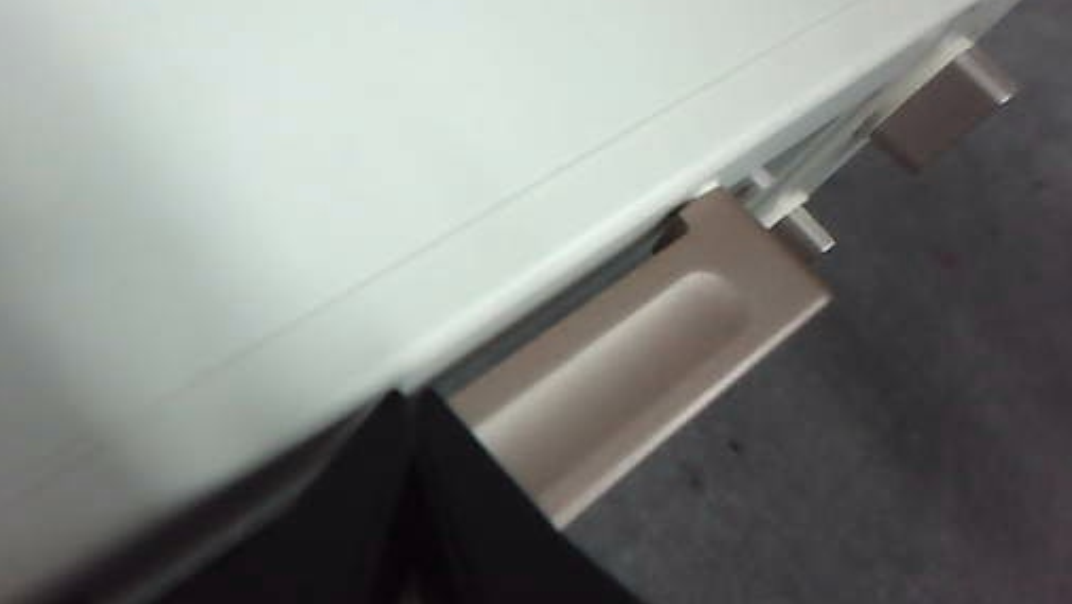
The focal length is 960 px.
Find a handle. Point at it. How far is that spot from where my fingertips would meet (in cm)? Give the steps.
Where the fingertips would meet: at (421, 416), depth ≈ 12.3 cm
Handle: at (590, 397), depth ≈ 14.0 cm
Forward = object depth - fingertip depth = 14.0 - 12.3 = 1.7 cm
Right of the fingertips ≈ 2.4 cm
Down from the fingertips ≈ 0.1 cm
Total distance = √(forward² + right² + down²) = √(1.7² + 2.4² + 0.1²) = 2.9 cm
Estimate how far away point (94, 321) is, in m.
0.117
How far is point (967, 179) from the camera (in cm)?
47.7
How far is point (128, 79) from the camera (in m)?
0.137
